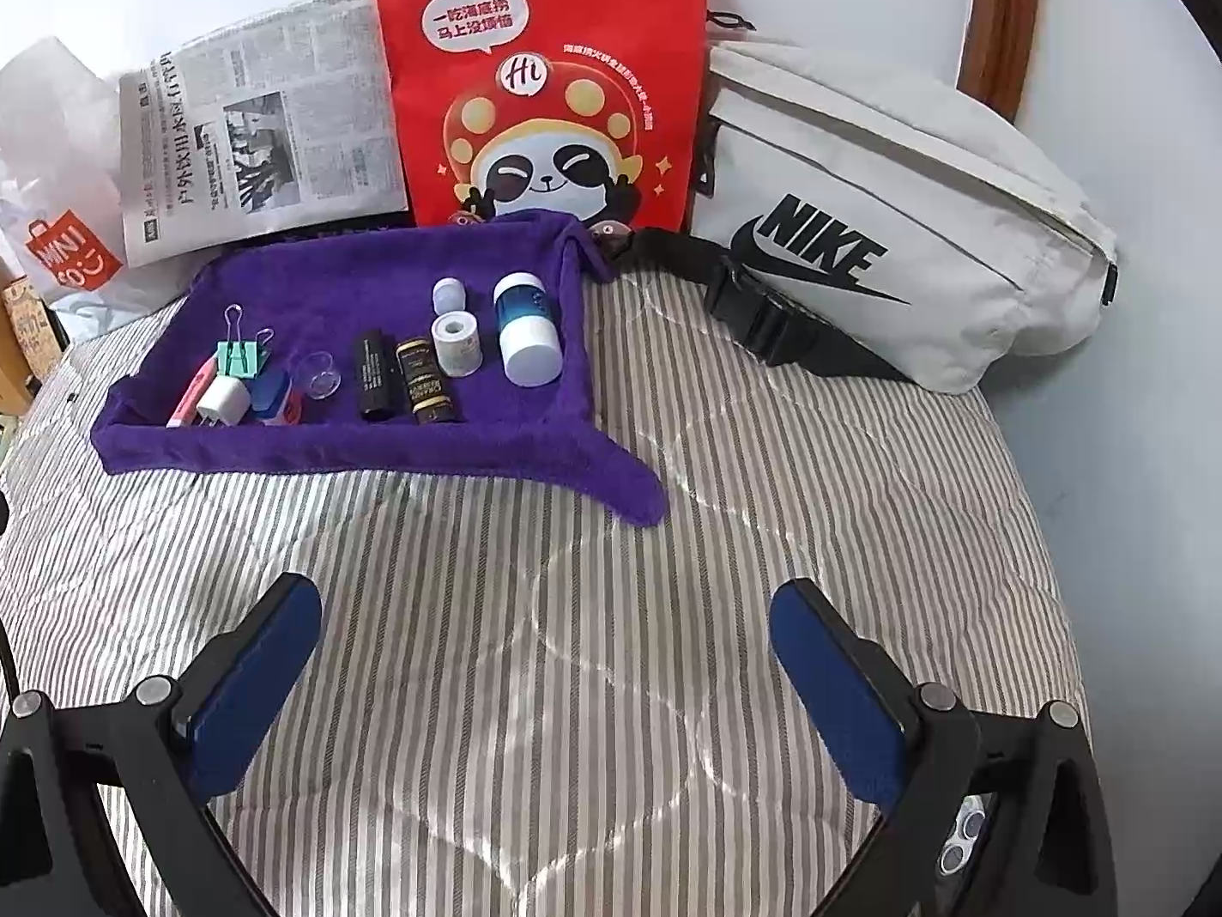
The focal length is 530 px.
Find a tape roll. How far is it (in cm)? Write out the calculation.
Pixel: (456, 330)
Opposite edges: (451, 312), (461, 376)
Span in pixels = sqrt((461 - 451)**2 + (376 - 312)**2) = 65 px
Physical span ~ 4.2 cm
Distance from the camera = focal length * physical span / span in pixels = 530 * 4.2 / 65 = 34.2 cm
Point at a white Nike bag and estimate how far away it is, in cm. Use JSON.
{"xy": [876, 194], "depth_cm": 26.7}
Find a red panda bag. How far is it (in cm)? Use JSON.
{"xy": [547, 51], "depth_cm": 30.0}
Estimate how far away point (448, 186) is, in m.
0.385
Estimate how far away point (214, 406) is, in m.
0.298
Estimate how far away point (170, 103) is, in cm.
30.8
